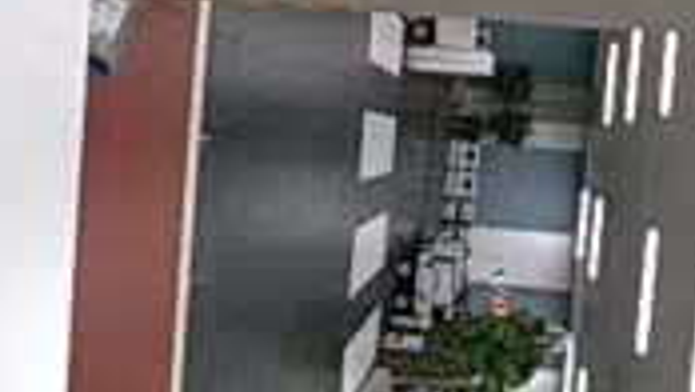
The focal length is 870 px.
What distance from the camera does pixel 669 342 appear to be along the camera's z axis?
7183 millimetres

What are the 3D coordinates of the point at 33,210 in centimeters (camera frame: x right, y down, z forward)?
(-18.0, 0.8, 51.8)

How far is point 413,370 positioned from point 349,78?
3.740 m

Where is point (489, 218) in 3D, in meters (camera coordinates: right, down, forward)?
(1.808, 0.271, 10.845)

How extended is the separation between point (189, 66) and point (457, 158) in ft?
26.531

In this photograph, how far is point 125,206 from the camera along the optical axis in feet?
8.819

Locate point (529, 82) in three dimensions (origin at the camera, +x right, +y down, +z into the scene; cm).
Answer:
(229.7, -143.6, 1069.5)

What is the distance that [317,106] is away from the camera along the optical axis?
5.118 m

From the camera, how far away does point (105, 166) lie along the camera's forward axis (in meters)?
2.538

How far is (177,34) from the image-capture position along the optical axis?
2.950 metres

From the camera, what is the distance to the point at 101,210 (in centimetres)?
255.2

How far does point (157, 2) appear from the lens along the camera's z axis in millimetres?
2756

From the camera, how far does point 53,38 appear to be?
1.699 feet

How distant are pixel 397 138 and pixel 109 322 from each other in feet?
20.322

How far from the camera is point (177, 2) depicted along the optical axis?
292.2cm

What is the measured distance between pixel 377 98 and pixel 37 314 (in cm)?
671.3

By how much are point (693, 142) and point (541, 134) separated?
3769 millimetres
